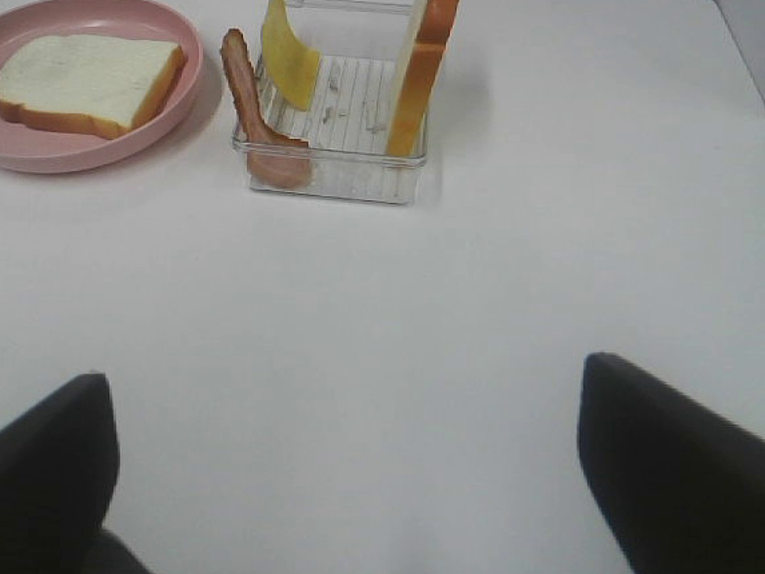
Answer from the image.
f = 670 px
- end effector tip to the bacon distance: 35.5 centimeters.
